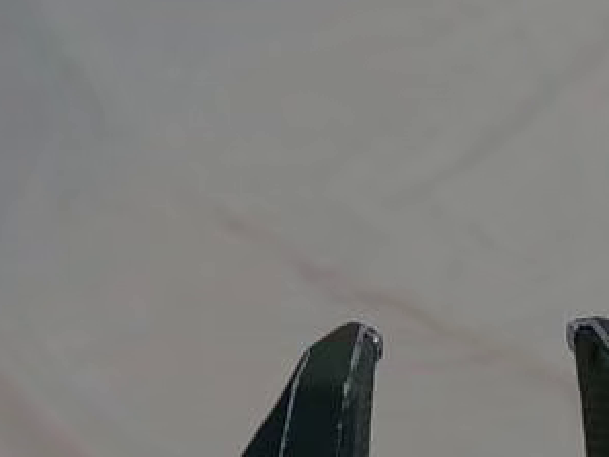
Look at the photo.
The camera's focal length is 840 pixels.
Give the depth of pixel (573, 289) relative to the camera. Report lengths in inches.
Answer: 19.3 in
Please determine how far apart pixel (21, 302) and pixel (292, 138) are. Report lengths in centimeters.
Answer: 20.6 cm
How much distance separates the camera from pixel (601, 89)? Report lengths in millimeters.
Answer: 620 mm
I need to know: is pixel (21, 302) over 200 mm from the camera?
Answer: yes
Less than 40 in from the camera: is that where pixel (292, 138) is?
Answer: yes
